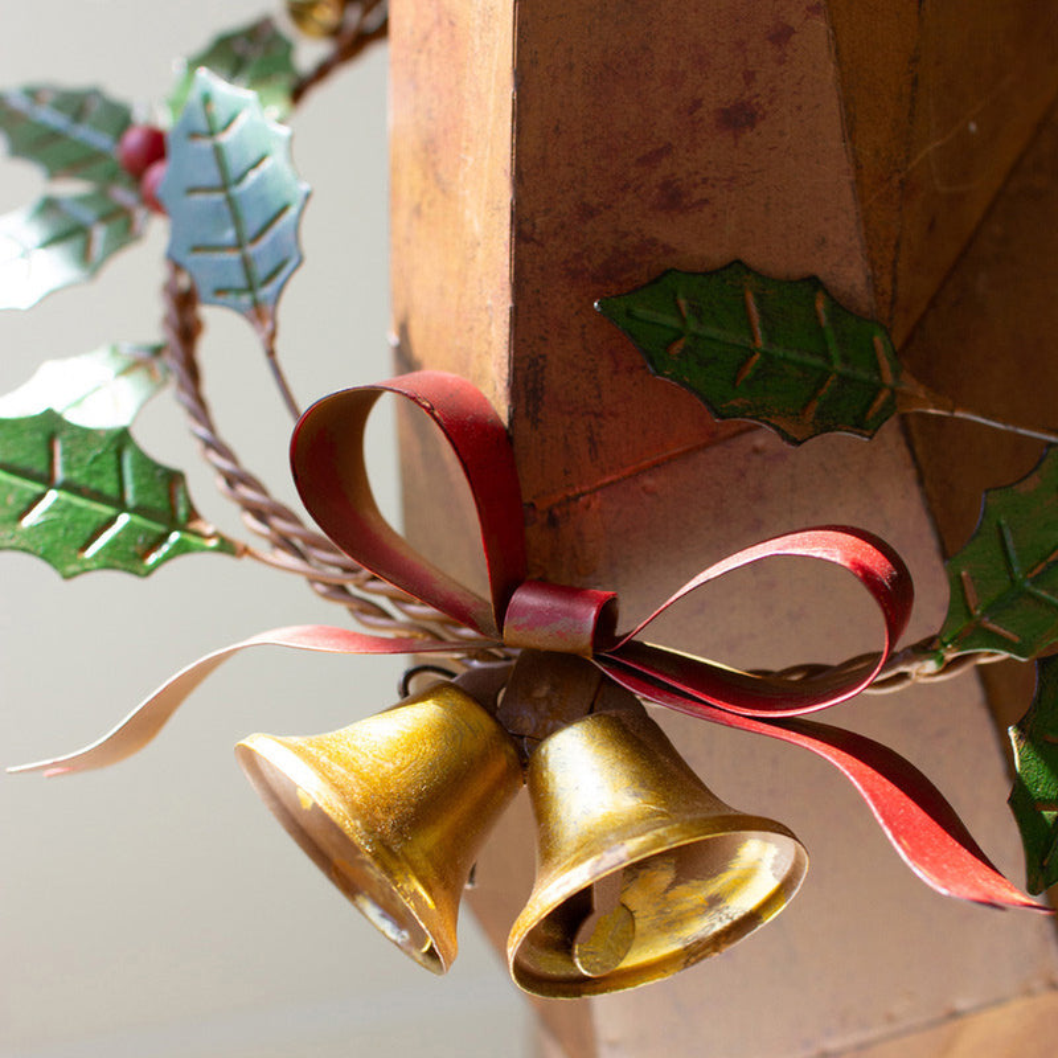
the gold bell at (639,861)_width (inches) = 1.7
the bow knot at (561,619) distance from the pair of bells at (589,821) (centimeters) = 3.6
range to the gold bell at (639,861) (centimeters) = 32.4
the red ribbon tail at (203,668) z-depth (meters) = 0.346
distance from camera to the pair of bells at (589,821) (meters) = 0.302
